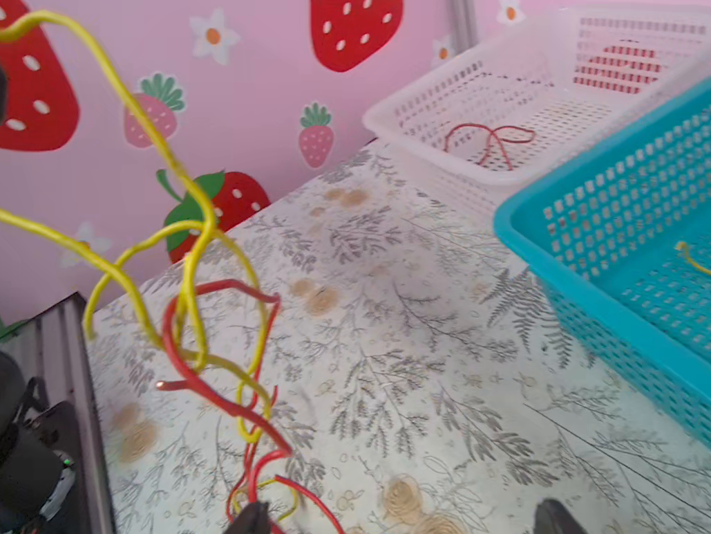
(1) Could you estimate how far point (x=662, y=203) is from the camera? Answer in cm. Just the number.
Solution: 37.2
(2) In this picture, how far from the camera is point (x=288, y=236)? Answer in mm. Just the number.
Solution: 610
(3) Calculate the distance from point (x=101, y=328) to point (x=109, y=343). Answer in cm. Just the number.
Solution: 3.9
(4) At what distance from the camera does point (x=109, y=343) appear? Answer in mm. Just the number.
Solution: 568
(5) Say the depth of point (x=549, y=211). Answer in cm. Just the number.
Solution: 33.8
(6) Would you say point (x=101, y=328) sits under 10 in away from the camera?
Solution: No.
